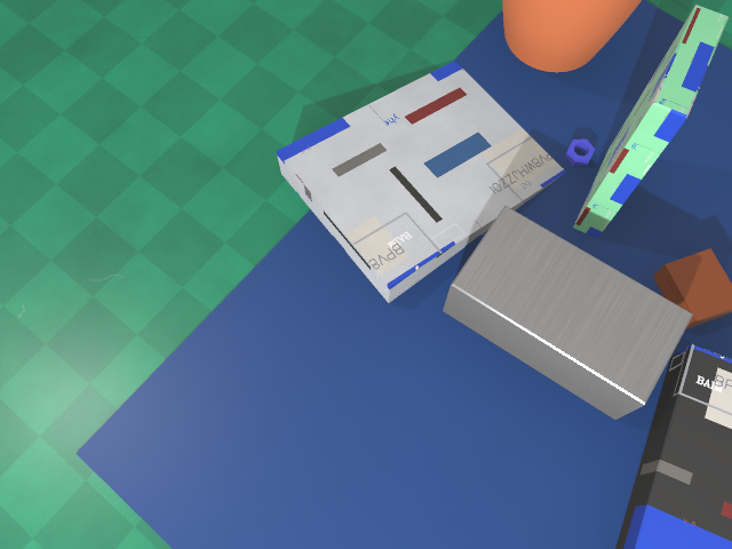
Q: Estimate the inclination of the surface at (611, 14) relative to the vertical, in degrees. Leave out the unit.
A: 8
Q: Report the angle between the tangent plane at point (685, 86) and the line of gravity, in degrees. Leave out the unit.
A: 90
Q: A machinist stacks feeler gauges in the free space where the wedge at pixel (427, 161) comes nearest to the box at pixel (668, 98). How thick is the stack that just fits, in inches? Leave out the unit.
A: 0.6
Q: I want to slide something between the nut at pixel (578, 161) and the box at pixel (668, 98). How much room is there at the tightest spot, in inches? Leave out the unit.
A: 0.3
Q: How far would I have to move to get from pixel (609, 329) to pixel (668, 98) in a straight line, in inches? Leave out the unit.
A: 3.9
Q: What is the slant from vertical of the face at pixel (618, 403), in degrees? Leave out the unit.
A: 0
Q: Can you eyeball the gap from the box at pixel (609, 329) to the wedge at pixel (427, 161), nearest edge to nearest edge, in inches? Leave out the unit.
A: 0.2
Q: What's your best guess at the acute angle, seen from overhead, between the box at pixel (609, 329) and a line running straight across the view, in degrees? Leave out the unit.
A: 34
